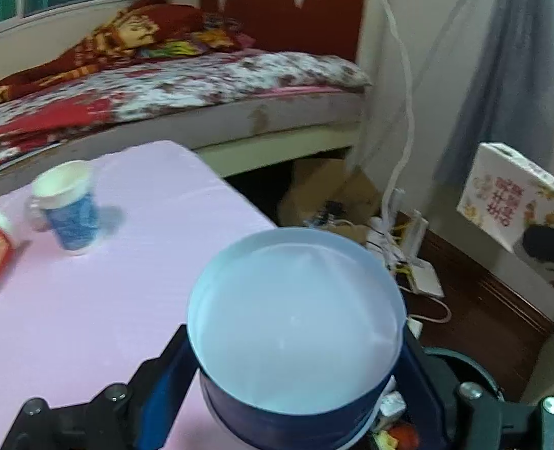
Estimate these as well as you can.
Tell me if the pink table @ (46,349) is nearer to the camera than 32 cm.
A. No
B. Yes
B
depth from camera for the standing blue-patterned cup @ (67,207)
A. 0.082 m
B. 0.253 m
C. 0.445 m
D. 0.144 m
B
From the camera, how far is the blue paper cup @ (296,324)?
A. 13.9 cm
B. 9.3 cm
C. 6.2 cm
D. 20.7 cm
B
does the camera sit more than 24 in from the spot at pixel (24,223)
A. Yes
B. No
B
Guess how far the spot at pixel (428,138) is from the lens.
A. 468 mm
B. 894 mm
B
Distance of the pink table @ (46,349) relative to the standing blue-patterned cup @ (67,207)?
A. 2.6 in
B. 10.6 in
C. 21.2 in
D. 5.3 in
D
